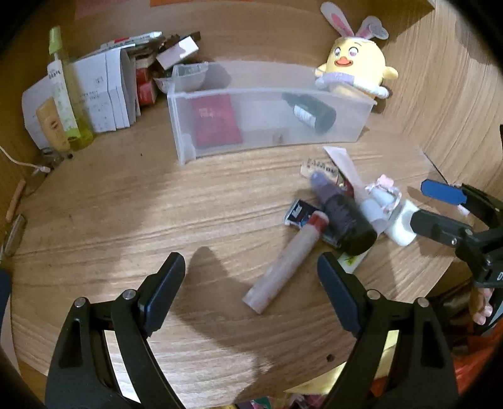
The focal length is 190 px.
| the pink tube est. width | 0.015 m. |
| the dark purple bottle compared to the red box, nearer | The dark purple bottle. |
